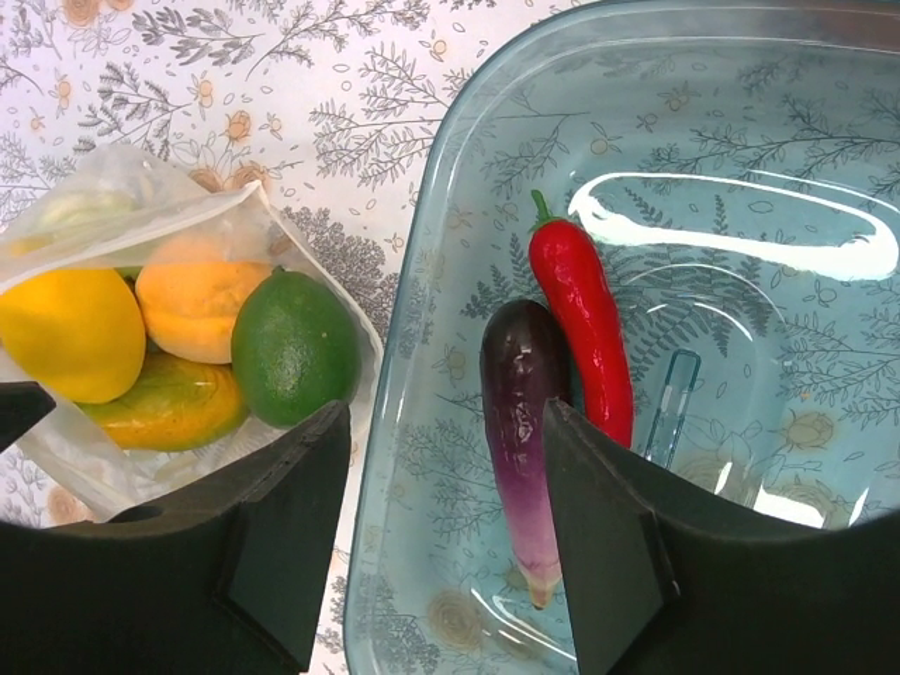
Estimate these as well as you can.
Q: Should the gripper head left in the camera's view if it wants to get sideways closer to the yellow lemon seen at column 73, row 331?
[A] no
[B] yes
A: [B] yes
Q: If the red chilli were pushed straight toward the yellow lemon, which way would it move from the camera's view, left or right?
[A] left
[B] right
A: [A] left
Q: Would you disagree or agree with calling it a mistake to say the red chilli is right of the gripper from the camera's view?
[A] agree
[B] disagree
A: [B] disagree
